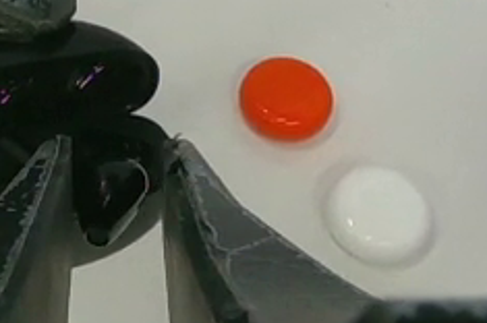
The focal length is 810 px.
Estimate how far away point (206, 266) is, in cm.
8.8
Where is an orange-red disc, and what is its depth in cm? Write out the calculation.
Position in the image: (287, 100)
Endpoints: (241, 98), (332, 98)
Size in the image = 332 - 241 = 91 px
Real size ~ 4.8 cm
Distance from the camera = focal length * real size / size in the image = 810 * 4.8 / 91 = 42.7 cm
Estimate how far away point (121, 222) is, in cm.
16.0
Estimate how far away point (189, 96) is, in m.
0.442
